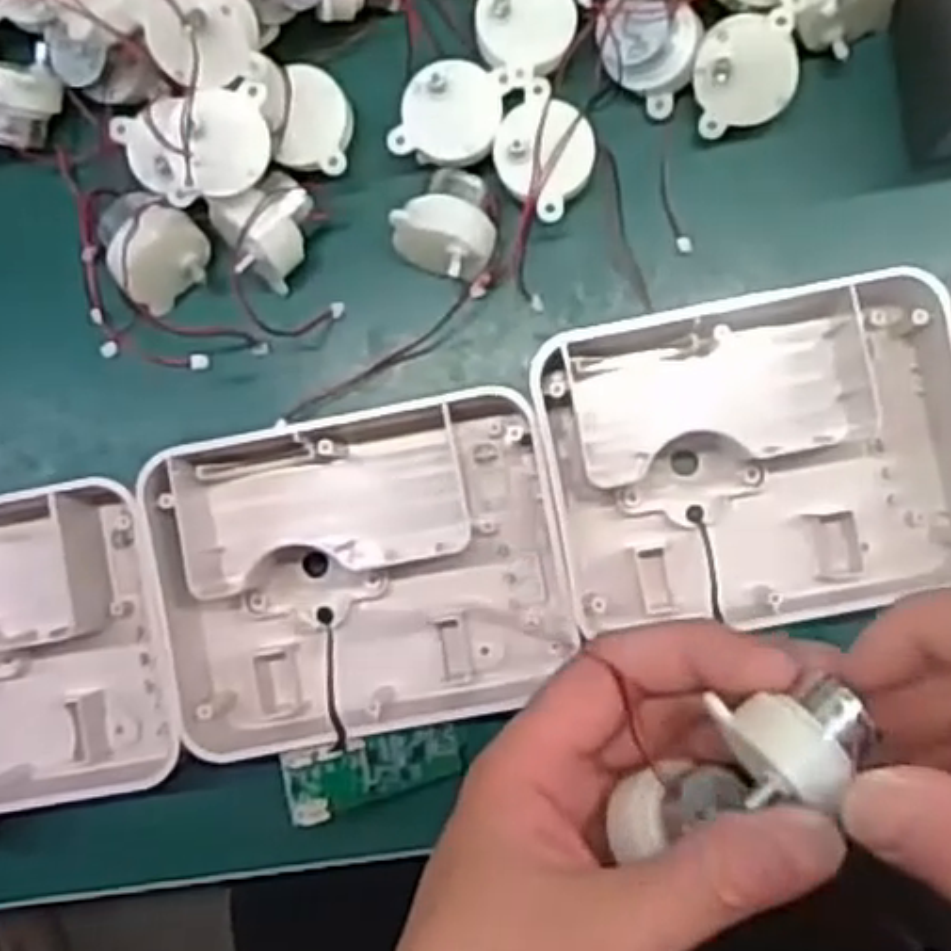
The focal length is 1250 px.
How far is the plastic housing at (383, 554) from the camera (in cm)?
40.3
